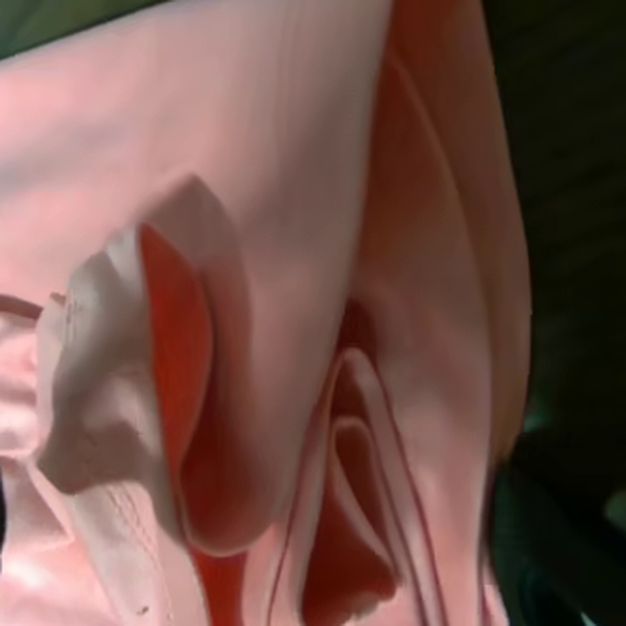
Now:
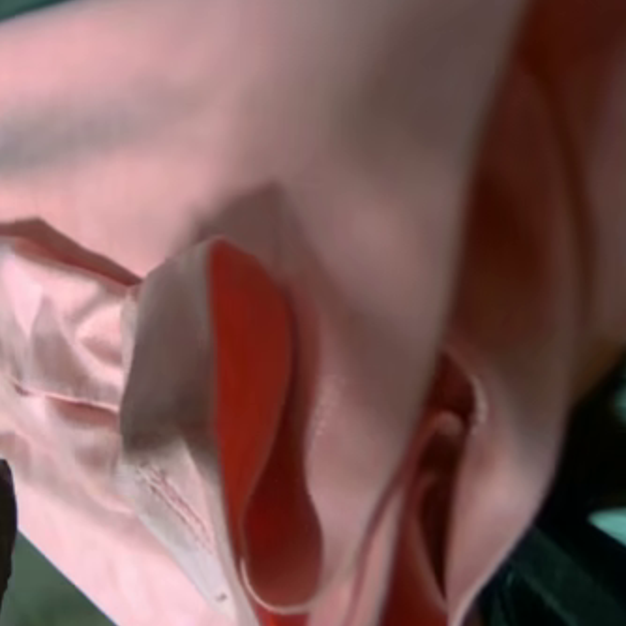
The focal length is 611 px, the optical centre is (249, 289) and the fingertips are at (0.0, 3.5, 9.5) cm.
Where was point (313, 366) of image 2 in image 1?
[240, 332]
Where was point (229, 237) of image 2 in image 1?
[153, 224]
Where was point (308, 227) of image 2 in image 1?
[228, 207]
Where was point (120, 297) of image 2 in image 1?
[28, 327]
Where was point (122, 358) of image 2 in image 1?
[32, 387]
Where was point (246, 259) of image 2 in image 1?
[168, 245]
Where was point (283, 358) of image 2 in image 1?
[206, 334]
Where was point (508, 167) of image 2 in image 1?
[393, 128]
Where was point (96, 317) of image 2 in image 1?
[0, 352]
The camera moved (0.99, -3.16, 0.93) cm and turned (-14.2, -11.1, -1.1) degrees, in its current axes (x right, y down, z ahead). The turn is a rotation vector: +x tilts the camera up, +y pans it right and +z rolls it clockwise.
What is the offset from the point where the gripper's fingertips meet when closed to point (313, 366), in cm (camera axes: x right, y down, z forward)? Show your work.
In image 1: (240, 332)
Lens distortion: small
Without the rotation = (240, 332) rotated by (14.2, 11.1, 1.1) degrees = (362, 179)
Shift in y = 179 − 366 = -187 px
Pixels from centre = 179 − 289 = -110 px
Depth = (focal length × move down − pixels from centre × move ahead) ÷ shift = (611 × (-3.16) − (-110) × 0.93) ÷ (-187) = (-1930.76 − (-102.3)) ÷ (-187) = -1828.46 ÷ (-187) = 9.8 cm
Right of the camera = (x − centre x) × depth ÷ focal length = (313 − 249) × 9.8 ÷ 611 = 1.0 cm
Down from the camera = (y − centre y) × depth ÷ focal length = (366 − 289) × 9.8 ÷ 611 = 1.2 cm
From the fingertips = (right, down, depth) − fingertips = (1.0, 1.2, 9.8) − (0.0, 3.5, 9.5) = (1.0, -2.3, 0.3) cm
Between the fingers? no
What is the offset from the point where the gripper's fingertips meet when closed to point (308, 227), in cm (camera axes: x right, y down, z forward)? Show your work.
In image 1: (228, 207)
Lens distortion: small
Without the rotation = (228, 207) rotated by (14.2, 11.1, 1.1) degrees = (354, 42)
Shift in y = 42 − 227 = -185 px
Pixels from centre = 42 − 289 = -247 px
Depth = (focal length × move down − pixels from centre × move ahead) ÷ shift = (611 × (-3.16) − (-247) × 0.93) ÷ (-185) = (-1930.76 − (-229.71)) ÷ (-185) = -1701.05 ÷ (-185) = 9.2 cm
Right of the camera = (x − centre x) × depth ÷ focal length = (308 − 249) × 9.2 ÷ 611 = 0.9 cm
Down from the camera = (y − centre y) × depth ÷ focal length = (227 − 289) × 9.2 ÷ 611 = -0.9 cm
From the fingertips = (right, down, depth) − fingertips = (0.9, -0.9, 9.2) − (0.0, 3.5, 9.5) = (0.9, -4.4, -0.3) cm
Between the fingers? no
